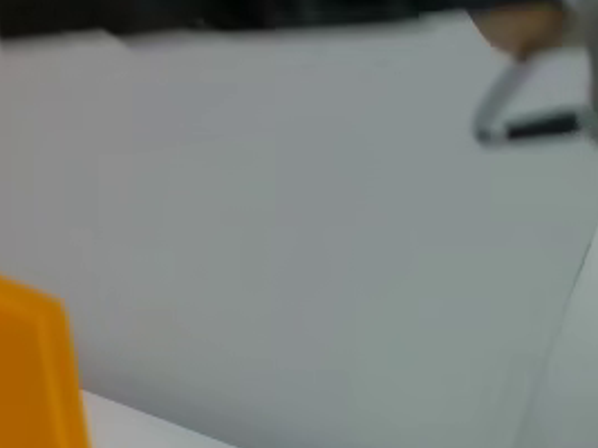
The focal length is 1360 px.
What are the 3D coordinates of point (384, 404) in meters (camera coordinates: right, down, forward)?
(0.052, 0.111, 0.830)

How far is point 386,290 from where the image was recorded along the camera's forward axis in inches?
32.60

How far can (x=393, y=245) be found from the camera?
0.826m

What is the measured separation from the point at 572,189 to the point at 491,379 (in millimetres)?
125

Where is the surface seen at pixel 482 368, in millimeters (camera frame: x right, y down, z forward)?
(111, 88, 820)

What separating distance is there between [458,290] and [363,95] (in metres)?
0.130

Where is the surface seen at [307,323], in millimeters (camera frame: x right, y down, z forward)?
(5, 61, 837)

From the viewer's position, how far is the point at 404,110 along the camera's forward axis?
823 mm

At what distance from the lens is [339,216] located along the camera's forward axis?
832 millimetres

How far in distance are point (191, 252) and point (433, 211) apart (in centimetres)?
15.2

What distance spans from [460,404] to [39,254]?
278 millimetres

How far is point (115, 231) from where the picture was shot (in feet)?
2.821

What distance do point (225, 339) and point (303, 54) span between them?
18.0 cm

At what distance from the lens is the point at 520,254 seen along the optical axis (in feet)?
2.670

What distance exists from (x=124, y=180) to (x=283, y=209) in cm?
10.1

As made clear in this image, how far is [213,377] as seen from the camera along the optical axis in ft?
2.787

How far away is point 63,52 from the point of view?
862 millimetres

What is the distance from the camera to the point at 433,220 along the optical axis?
0.822 m
